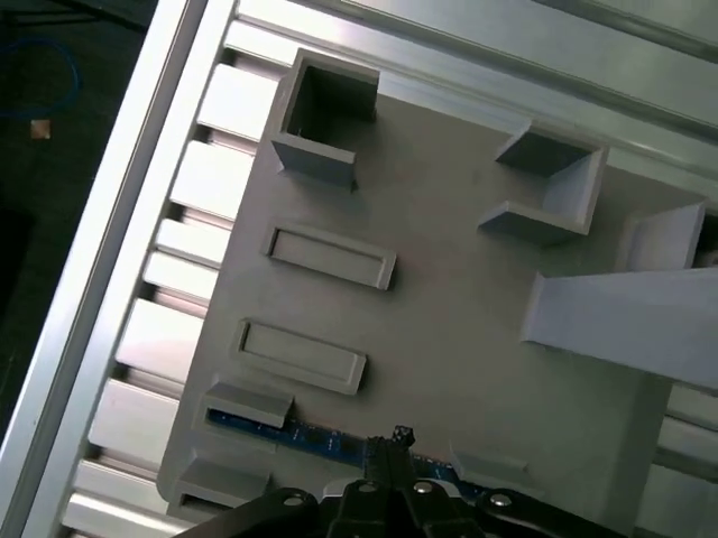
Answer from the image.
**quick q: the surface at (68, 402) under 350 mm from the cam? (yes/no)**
yes

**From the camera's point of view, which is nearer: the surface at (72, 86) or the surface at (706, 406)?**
the surface at (706, 406)

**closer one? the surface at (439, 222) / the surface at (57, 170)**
the surface at (439, 222)

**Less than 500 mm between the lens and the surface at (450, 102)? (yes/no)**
yes

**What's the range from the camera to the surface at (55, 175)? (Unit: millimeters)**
1006 mm

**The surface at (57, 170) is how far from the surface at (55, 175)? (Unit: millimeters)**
11 mm

